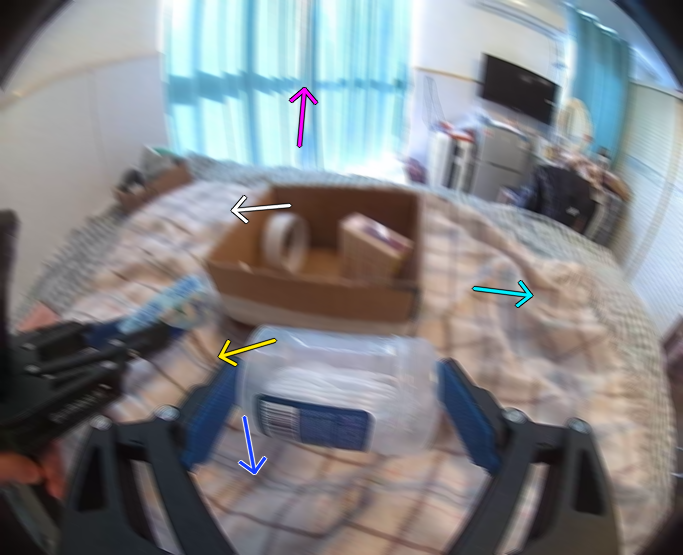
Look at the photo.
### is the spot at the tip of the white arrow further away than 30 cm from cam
yes

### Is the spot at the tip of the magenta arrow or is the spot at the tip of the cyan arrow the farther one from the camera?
the spot at the tip of the magenta arrow

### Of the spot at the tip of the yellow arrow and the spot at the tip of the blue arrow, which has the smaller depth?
the spot at the tip of the blue arrow

